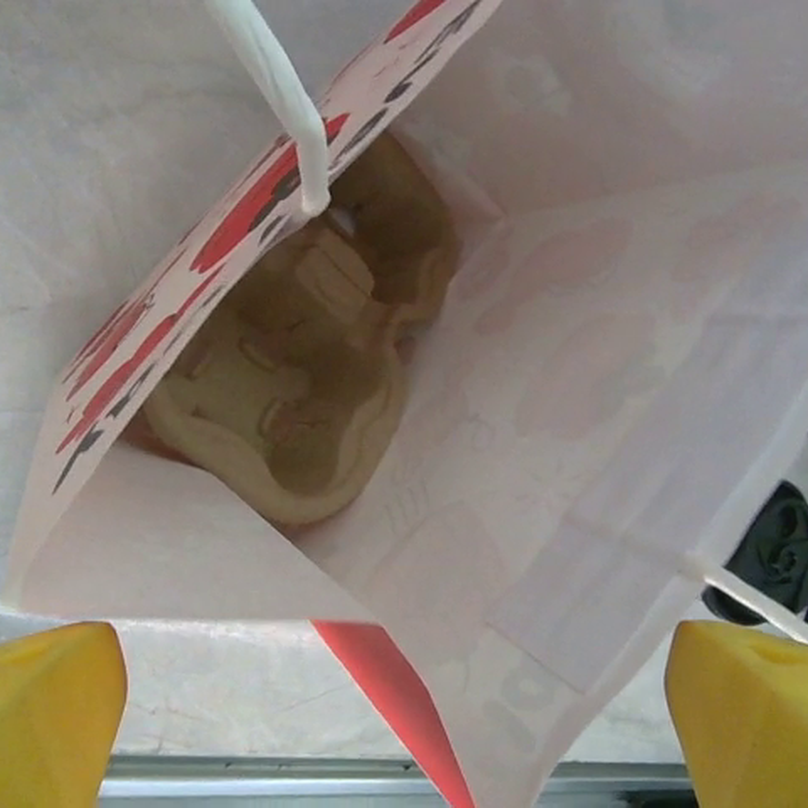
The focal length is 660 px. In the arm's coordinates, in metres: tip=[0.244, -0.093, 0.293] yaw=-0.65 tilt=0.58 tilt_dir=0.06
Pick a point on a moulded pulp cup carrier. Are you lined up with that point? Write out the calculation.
Moulded pulp cup carrier: pixel (290, 371)
Going straight down, the gripper lands at: (212, 487)
Gap right in the image ≈ 0.054 m
Gap up in the image ≈ 0.032 m
Image right, in the arm's axes = (cos(yaw), sin(yaw)) = (cos(-0.65), sin(-0.65)) = (0.796, -0.605)
Image up, in the arm's axes = (-sin(yaw), cos(yaw)) = (0.605, 0.796)
Move = gap right * image right + gap up * image up = 0.054 * (0.796, -0.605) + 0.032 * (0.605, 0.796) = (0.062, -0.007) m
Target = tip + move = (0.244, -0.093) + (0.062, -0.007) = (0.306, -0.100) m
Length of the move = sqrt(0.062^2 + (-0.007)^2) = 0.062 m
Lined up (within 0.02 m)? 0.062 >= 0.02, so no
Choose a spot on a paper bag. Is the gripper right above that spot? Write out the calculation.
Paper bag: pixel (669, 337)
Going straight down, the gripper lands at: (212, 487)
Gap right in the image ≈ 0.138 m
Gap up in the image ≈ 0.045 m
Image right, in the arm's axes = (cos(yaw), sin(yaw)) = (cos(-0.65), sin(-0.65)) = (0.796, -0.605)
Image up, in the arm's axes = (-sin(yaw), cos(yaw)) = (0.605, 0.796)
Move = gap right * image right + gap up * image up = 0.138 * (0.796, -0.605) + 0.045 * (0.605, 0.796) = (0.137, -0.048) m
Target = tip + move = (0.244, -0.093) + (0.137, -0.048) = (0.381, -0.141) m
Length of the move = sqrt(0.137^2 + (-0.048)^2) = 0.145 m
Lined up (within 0.02 m)? 0.145 >= 0.02, so no
